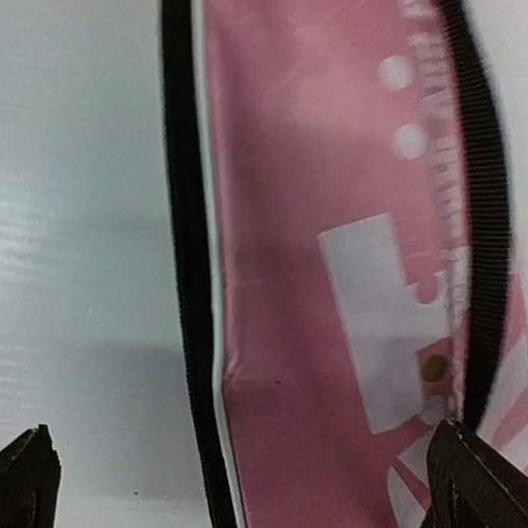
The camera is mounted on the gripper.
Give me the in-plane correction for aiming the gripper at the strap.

2.1 centimeters to the left, 0.8 centimeters up

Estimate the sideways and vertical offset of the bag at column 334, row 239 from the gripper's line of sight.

3.8 centimeters to the right, 0.4 centimeters up

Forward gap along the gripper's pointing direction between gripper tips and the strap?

9.1 centimeters

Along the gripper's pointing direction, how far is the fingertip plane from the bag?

9.8 centimeters

